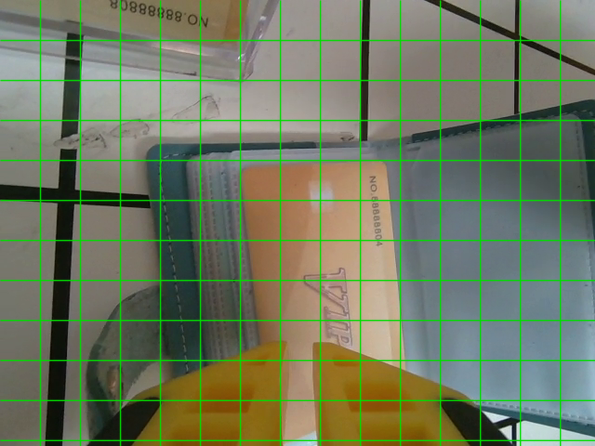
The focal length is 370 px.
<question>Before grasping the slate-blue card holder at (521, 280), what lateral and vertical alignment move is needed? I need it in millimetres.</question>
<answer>72 millimetres right / 3 millimetres up</answer>
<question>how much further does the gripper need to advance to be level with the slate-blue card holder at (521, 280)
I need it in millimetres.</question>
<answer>roughly 31 millimetres</answer>
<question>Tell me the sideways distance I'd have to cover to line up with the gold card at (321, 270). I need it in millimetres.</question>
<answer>7 millimetres right</answer>
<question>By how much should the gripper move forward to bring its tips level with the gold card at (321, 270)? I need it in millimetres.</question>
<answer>roughly 34 millimetres</answer>
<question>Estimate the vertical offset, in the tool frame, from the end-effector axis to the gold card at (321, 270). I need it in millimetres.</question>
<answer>5 millimetres up</answer>
